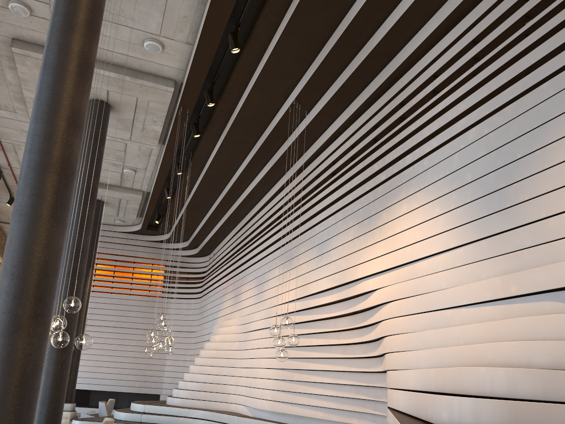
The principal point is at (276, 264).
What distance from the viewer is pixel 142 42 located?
6.89 m

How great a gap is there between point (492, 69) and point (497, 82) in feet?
0.54

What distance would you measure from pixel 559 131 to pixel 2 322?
4.04 meters

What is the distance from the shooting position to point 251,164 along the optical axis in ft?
30.6

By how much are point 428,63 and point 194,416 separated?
782 cm

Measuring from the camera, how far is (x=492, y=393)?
2.85m

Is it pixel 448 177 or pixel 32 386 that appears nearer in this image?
pixel 32 386

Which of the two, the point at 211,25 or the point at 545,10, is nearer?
the point at 545,10

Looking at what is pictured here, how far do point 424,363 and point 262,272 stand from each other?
5.63 m

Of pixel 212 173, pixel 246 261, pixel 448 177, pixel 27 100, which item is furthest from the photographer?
pixel 246 261

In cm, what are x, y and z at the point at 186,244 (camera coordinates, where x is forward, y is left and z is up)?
(1576, 294, 66)

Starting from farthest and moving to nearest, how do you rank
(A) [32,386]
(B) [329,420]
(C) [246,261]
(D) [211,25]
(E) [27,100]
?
1. (C) [246,261]
2. (E) [27,100]
3. (B) [329,420]
4. (D) [211,25]
5. (A) [32,386]

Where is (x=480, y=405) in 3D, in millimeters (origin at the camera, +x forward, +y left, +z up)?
(2653, -1112, -768)

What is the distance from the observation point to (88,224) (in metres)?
7.79

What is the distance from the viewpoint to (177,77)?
7.66 metres

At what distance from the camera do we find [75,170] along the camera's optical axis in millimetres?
3659

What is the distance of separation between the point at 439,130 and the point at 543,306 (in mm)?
2221

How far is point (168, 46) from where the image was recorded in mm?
6934

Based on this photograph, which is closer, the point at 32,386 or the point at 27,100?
the point at 32,386

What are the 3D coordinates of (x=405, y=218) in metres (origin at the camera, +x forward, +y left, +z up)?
(5.12, -1.36, 0.49)

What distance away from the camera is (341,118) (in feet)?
22.8

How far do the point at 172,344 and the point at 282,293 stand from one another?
242cm

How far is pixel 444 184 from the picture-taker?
459 cm
